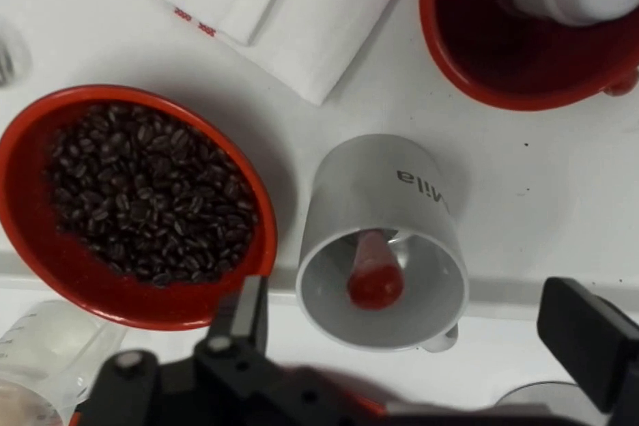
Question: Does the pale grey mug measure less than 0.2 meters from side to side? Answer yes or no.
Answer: yes

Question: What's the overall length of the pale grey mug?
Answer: At its longest, the pale grey mug measures roughly 0.120 meters.

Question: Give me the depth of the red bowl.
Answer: The red bowl has a depth from the camera of 0.297 meters.

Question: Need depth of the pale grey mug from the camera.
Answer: The camera is separated from the pale grey mug by 0.251 meters.

